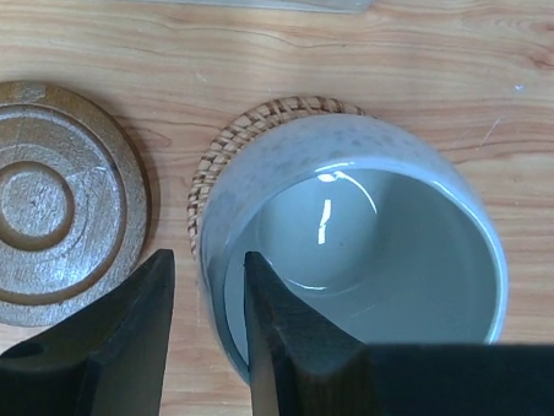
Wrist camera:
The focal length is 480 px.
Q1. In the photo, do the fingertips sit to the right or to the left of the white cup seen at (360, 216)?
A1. left

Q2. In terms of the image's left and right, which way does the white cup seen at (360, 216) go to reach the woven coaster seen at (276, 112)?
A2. left

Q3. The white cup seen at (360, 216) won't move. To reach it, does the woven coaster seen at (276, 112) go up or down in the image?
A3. down

